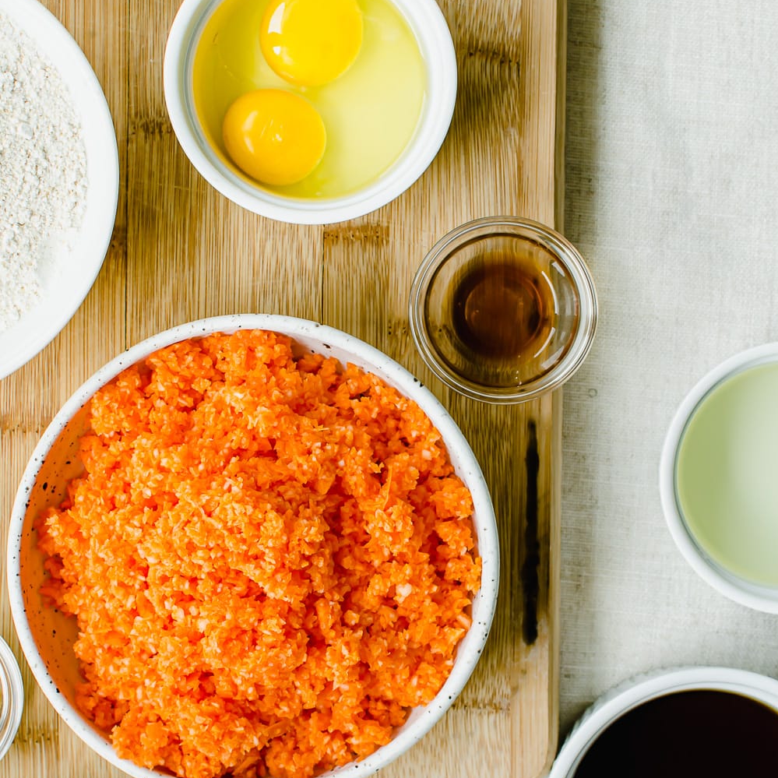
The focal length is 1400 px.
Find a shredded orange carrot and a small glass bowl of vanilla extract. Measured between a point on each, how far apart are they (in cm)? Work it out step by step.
Shredded orange carrot: pixel (260, 560), depth ≈ 39.4 cm
Small glass bowl of vanilla extract: pixel (503, 310), depth ≈ 46.0 cm
Gap across the image ≈ 10.2 cm
Depth gap = 46.0 - 39.4 = 6.6 cm
Total distance = √(gap across the image² + depth gap²) = √(10.2² + 6.6²) = 12.1 cm
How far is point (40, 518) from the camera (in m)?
0.425
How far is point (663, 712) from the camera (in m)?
0.466
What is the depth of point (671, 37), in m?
0.485
